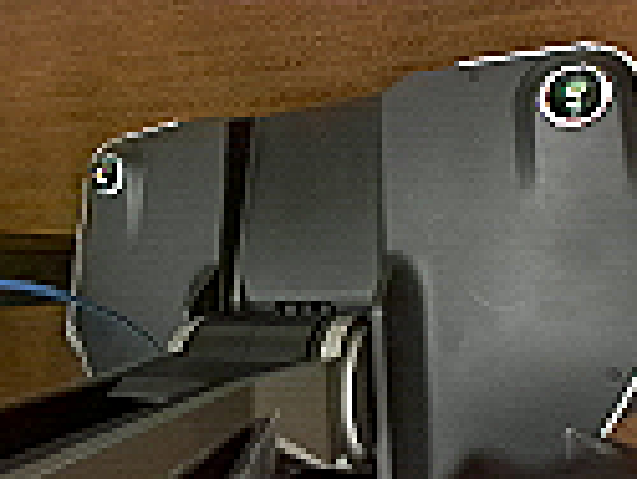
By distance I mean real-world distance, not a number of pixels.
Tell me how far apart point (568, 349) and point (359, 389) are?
17.3 cm

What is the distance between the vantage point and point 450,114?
1.407 ft

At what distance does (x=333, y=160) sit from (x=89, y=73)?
0.60 meters

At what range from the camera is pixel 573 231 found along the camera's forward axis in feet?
1.22

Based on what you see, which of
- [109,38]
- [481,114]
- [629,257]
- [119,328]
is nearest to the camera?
[629,257]

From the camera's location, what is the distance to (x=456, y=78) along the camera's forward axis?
0.43 m

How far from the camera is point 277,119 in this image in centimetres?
57.5

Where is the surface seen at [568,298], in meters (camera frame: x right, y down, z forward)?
(0.206, 0.049, 0.367)

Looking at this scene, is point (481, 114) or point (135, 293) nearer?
point (481, 114)

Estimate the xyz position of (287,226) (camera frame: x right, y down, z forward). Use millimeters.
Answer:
(-34, -15, 525)

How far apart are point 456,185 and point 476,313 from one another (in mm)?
117

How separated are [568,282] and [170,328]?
0.41 metres

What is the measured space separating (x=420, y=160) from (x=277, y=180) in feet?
0.60

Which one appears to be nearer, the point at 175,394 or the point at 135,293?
the point at 175,394

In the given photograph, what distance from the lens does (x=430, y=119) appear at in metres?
0.44

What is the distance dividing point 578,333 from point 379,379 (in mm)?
166

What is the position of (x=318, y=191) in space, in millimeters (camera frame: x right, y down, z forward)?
(1, -55, 521)

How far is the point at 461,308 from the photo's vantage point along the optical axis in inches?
15.56

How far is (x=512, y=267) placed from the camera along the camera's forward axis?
15.23 inches

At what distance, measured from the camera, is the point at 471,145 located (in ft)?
1.37

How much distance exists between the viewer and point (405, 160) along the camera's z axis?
44.1 centimetres

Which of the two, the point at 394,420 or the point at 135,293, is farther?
the point at 135,293

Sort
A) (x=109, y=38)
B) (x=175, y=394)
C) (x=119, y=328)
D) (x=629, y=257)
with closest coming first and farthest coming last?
(x=175, y=394) < (x=629, y=257) < (x=119, y=328) < (x=109, y=38)
